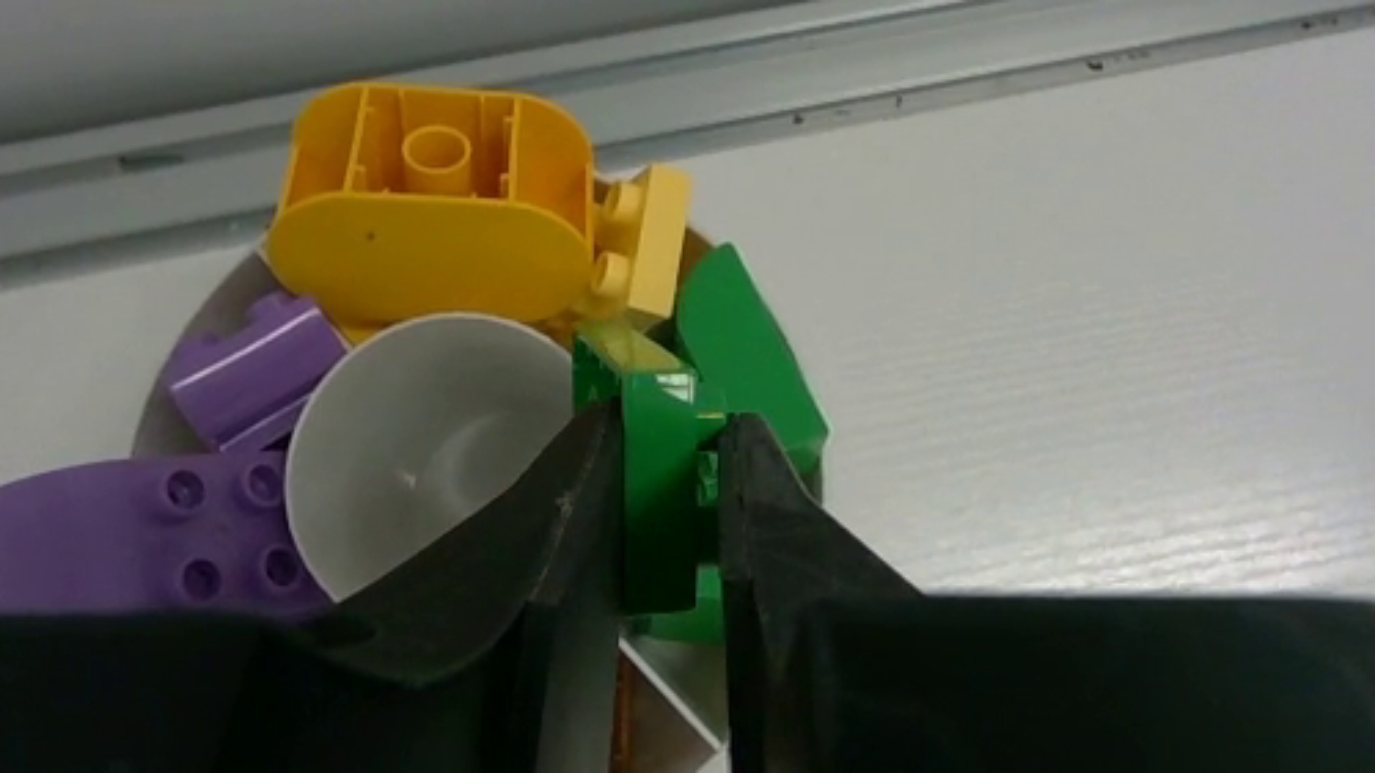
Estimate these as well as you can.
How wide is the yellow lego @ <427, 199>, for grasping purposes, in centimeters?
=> I'd estimate 5.8 cm.
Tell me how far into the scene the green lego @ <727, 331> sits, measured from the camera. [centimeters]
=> That's 21.2 cm.
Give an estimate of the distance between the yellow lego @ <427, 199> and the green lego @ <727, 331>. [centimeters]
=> It's about 6.2 cm.
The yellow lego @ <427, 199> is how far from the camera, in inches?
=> Roughly 7.7 in.
